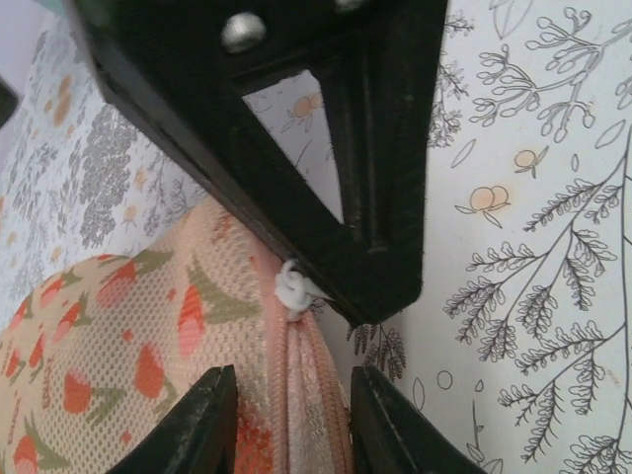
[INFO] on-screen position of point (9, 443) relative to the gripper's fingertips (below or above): below
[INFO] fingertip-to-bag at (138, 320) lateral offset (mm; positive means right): -61
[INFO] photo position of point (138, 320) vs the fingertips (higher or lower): higher
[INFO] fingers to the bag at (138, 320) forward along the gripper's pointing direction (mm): 68
